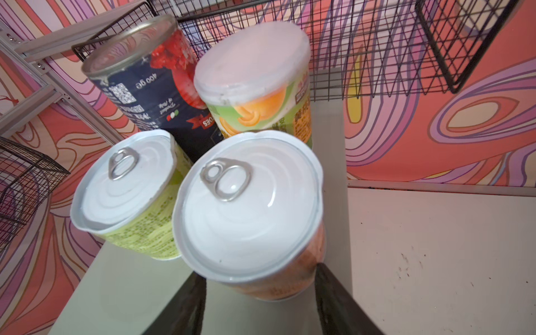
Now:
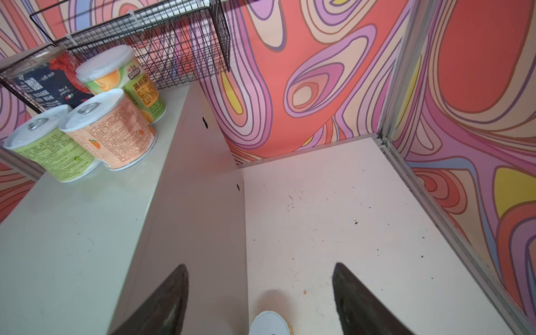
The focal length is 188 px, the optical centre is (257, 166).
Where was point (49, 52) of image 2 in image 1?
[149, 27]
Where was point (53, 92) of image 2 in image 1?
[150, 109]
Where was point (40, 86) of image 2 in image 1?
[132, 99]
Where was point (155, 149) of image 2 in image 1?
hidden
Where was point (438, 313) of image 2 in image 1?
out of view
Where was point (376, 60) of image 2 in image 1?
out of view
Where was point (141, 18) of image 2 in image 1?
out of view
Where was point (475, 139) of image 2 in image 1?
out of view
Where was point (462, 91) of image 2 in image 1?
out of view
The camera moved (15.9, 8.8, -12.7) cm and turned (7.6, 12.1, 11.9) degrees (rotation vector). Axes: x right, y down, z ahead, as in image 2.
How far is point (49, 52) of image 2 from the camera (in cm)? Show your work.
Match in image 1: (149, 27)
Lens distortion: small, but non-square pixels can throw off triangulation
Depth ~ 25.7 cm
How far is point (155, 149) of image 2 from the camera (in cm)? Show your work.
Match in image 1: hidden, so can't triangulate
Depth ~ 24.6 cm
